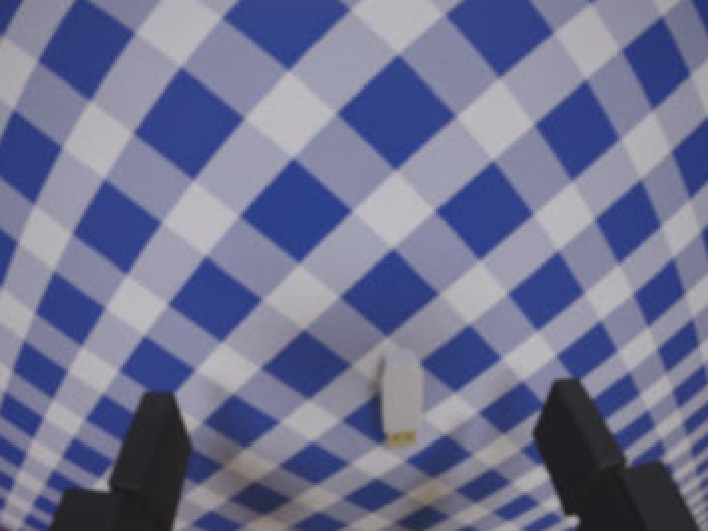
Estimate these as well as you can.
distance from camera to the USB stick at (x=401, y=397)? Answer in mm. Number only. 145
Give the depth of the spot at (x=91, y=37) relative to the camera. Answer in mm. Number only. 93
From this vantage point, how far off is the spot at (x=322, y=232)? Answer in mm. Number only. 127
